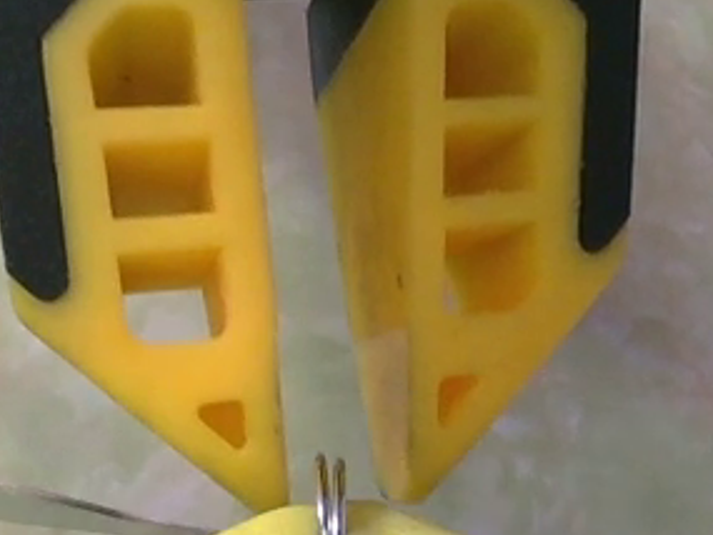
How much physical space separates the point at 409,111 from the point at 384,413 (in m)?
0.04

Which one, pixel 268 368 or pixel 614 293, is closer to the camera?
pixel 268 368

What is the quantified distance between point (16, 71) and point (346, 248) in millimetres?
59

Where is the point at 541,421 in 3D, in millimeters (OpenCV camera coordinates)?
(58, 48, 318)

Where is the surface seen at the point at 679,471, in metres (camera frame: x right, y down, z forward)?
(0.102, 0.064, 0.322)

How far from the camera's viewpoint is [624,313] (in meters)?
0.34

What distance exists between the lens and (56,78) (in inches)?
3.62

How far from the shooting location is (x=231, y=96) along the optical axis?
0.10 m

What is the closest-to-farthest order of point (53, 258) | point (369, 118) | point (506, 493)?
point (53, 258) → point (369, 118) → point (506, 493)

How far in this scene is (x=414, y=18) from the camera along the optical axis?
10.0cm

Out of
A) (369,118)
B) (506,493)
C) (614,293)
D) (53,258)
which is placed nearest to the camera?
(53,258)

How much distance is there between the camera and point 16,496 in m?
0.27

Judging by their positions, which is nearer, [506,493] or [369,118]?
[369,118]

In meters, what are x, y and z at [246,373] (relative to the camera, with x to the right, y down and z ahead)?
(-0.012, 0.011, 0.103)

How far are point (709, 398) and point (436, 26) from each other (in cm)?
26.8

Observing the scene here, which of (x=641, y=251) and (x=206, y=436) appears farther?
(x=641, y=251)

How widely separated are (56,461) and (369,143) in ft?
0.63

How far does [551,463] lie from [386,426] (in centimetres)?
20.5

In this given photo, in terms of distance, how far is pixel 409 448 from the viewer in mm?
111

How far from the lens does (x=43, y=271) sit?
0.10m

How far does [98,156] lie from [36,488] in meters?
0.20

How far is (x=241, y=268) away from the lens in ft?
0.33

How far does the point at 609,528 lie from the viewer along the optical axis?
30.8cm
